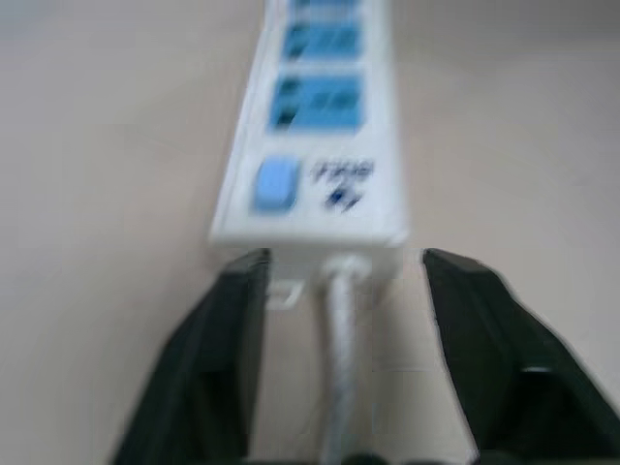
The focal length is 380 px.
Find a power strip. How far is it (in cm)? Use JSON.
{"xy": [313, 193], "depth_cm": 13.3}
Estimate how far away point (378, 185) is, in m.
0.133
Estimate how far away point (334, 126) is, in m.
0.150
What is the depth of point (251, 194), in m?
0.135
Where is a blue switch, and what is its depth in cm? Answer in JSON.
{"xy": [278, 173], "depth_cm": 13.3}
